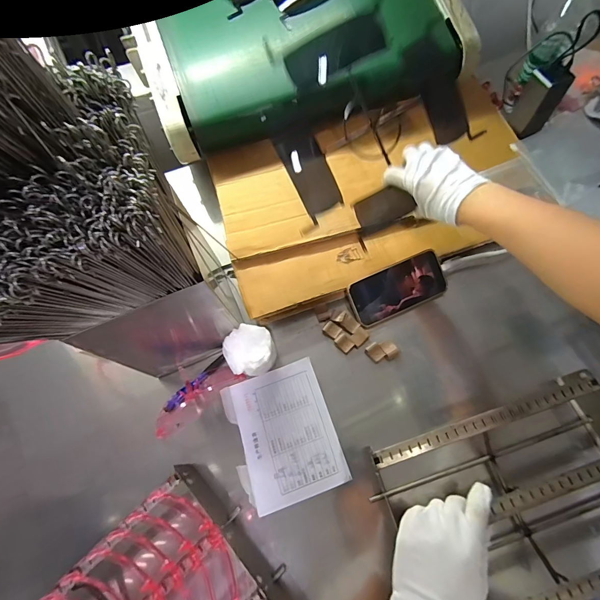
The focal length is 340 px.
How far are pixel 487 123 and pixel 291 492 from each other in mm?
747

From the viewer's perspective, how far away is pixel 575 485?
1.212 ft

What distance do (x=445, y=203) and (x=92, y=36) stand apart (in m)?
1.172

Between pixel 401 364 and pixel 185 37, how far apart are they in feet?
2.641

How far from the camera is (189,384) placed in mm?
508

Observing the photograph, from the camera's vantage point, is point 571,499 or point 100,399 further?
point 100,399

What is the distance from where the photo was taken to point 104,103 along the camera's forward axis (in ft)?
1.010

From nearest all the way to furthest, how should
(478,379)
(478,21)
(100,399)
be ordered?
(100,399) → (478,379) → (478,21)

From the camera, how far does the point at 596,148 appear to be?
57.7 centimetres

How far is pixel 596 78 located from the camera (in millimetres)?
664

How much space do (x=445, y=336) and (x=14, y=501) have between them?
0.771 metres

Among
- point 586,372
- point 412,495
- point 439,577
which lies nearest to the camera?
point 439,577

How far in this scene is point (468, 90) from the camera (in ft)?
2.161

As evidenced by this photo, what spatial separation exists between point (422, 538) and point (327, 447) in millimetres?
159

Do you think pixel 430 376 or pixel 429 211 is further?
pixel 430 376

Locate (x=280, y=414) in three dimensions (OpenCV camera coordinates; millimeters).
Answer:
(-26, 166, 491)

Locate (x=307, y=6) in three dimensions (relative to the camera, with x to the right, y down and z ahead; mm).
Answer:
(17, -555, 636)

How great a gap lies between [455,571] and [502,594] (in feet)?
0.764

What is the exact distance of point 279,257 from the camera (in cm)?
57.5

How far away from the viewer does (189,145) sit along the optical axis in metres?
0.599

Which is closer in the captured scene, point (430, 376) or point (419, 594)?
point (419, 594)

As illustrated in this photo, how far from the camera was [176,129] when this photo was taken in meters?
0.585

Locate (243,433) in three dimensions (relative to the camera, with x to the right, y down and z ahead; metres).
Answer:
(-0.078, 0.188, 0.484)
